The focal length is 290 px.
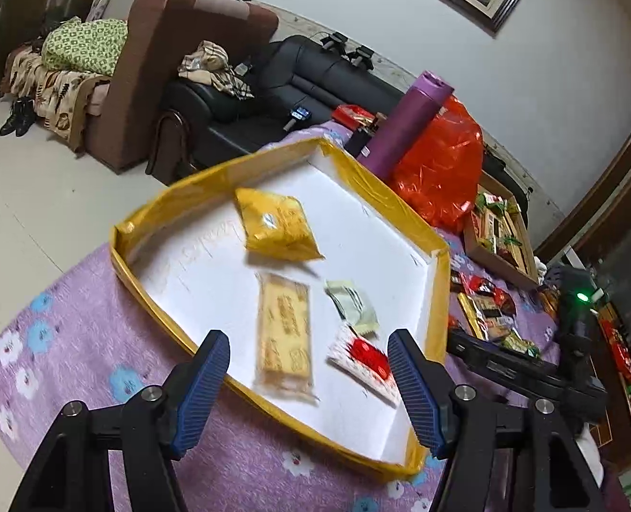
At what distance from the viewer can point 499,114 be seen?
1.41 metres

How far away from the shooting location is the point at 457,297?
1.231 ft

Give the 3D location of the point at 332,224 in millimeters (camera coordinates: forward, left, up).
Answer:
(321, -19, 34)

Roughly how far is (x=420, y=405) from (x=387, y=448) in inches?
5.32

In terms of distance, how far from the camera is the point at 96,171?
3.643 feet

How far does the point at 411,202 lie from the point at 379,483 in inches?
16.65

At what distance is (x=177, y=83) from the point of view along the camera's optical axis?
100.2cm

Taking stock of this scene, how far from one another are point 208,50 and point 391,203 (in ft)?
3.92

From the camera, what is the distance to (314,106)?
1.41m

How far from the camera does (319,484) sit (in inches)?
5.39

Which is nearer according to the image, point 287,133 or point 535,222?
point 287,133

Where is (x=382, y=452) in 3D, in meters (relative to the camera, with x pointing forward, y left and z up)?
(0.171, -0.049, -0.139)

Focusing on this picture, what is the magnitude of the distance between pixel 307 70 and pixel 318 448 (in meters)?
1.66

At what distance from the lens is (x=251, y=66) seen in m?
1.38

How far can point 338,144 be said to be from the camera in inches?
20.49

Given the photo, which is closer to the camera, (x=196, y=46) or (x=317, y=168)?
(x=317, y=168)

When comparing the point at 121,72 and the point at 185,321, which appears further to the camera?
the point at 121,72

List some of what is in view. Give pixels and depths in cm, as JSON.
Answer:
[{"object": "beige biscuit pack", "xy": [284, 335], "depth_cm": 18.5}, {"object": "pale green packet", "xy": [351, 307], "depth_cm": 24.0}, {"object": "yellow packet", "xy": [277, 225], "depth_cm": 21.9}, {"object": "red-and-white packet", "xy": [363, 359], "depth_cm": 20.3}]
